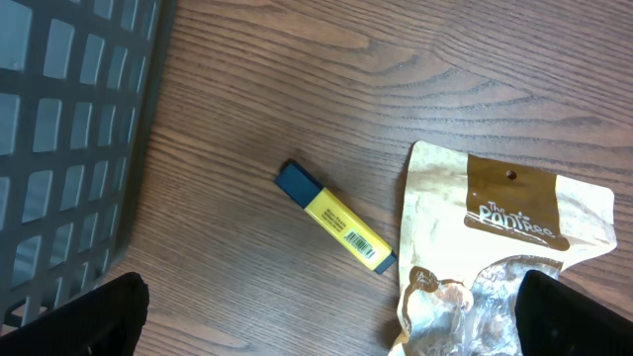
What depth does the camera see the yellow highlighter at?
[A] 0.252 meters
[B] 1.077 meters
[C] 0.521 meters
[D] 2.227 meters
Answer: A
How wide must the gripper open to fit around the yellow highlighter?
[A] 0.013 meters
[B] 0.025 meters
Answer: B
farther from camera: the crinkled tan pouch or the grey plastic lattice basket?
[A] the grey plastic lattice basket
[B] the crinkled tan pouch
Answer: B
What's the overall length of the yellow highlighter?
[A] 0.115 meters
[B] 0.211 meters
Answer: A
